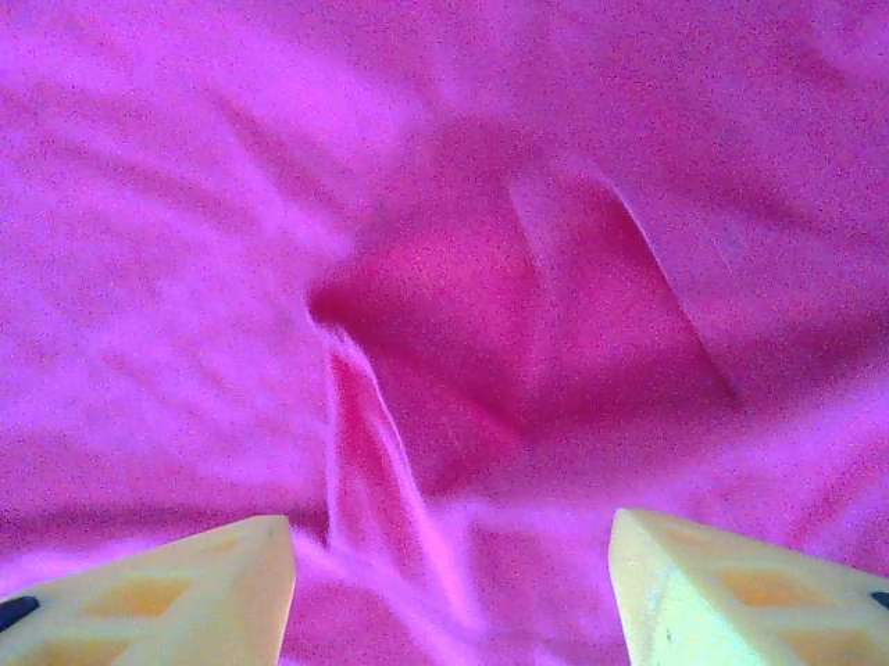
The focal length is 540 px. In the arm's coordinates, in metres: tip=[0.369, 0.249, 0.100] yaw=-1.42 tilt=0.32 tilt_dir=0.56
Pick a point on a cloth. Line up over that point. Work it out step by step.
Cloth: pixel (209, 208)
Where the gripper would land: (483, 409)
Offset right in the picture ~ -0.085 m
Offset up in the picture ~ 0.065 m
Picture right, in the arm's axes = (cos(yaw), sin(yaw)) = (cos(-1.42), sin(-1.42)) = (0.150, -0.989)
Picture up, in the arm's axes = (-sin(yaw), cos(yaw)) = (0.989, 0.150)
Move = offset right * picture right + offset up * picture up = -0.085 * (0.150, -0.989) + 0.065 * (0.989, 0.150) = (0.052, 0.094) m
New position = tip + move = (0.369, 0.249) + (0.052, 0.094) = (0.421, 0.343) m
Length of the move = sqrt(0.052**2 + 0.094**2) = 0.107 m
Lined up to begin with (within 0.02 m)? 0.107 >= 0.02, so no
